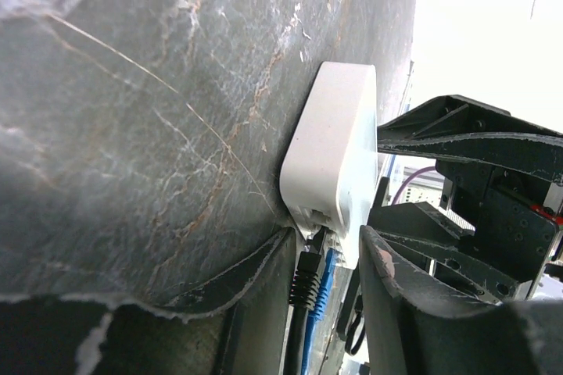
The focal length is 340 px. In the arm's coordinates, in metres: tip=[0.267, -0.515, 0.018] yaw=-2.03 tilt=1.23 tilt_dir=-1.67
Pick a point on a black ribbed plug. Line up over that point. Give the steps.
Black ribbed plug: at (305, 285)
Going straight down, the gripper lands at: (321, 230)
Gap right in the picture: about -0.019 m
Gap up in the picture: about -0.015 m
Picture right, in the arm's axes = (cos(yaw), sin(yaw)) = (cos(-2.03), sin(-2.03)) = (-0.443, -0.896)
Picture up, in the arm's axes = (-sin(yaw), cos(yaw)) = (0.896, -0.443)
Move = gap right * picture right + gap up * picture up = -0.019 * (-0.443, -0.896) + (-0.015) * (0.896, -0.443) = (-0.005, 0.024) m
Target = tip + move = (0.267, -0.515) + (-0.005, 0.024) = (0.262, -0.491) m
Length of the move = sqrt((-0.005)^2 + 0.024^2) = 0.025 m
Already lined up (within 0.02 m)? 0.025 >= 0.02, so no
